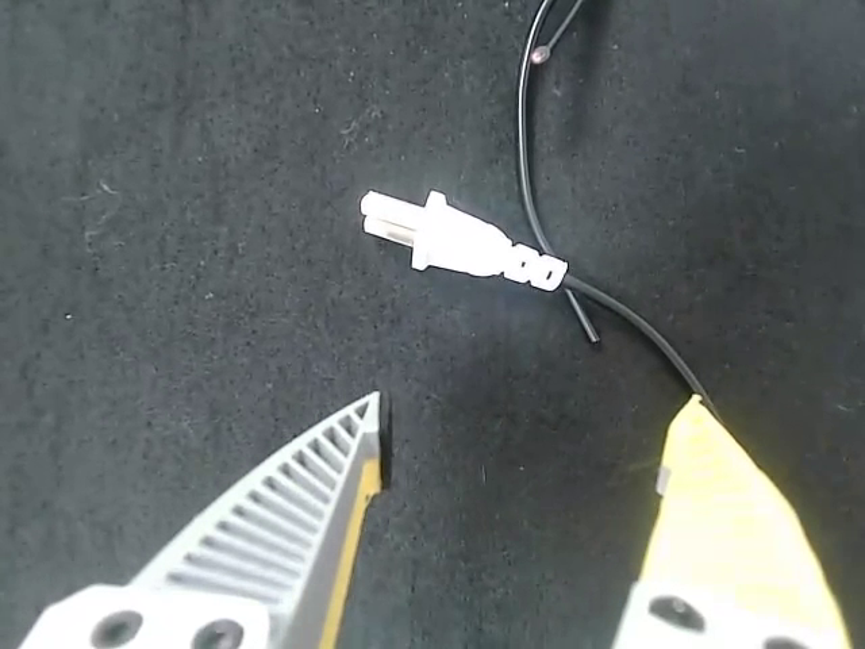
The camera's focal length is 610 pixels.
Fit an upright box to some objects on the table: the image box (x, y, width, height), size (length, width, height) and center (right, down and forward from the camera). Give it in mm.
- white cable connector: [361, 191, 207, 100]; [53, 16, 20]; [8, -21, 160] mm

